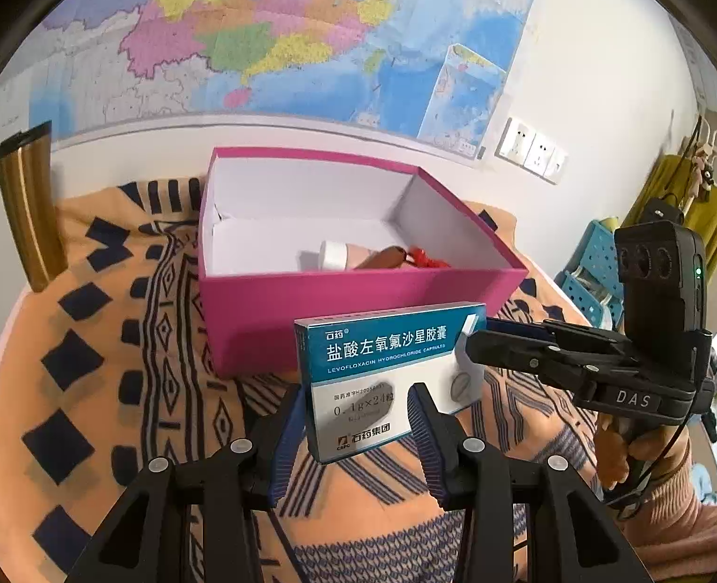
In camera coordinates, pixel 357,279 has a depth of 18 centimetres.
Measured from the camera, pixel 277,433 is 8 centimetres away.
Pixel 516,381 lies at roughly 28 centimetres from the camera.
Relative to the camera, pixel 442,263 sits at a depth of 32 centimetres.
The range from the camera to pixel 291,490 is 15 centimetres.
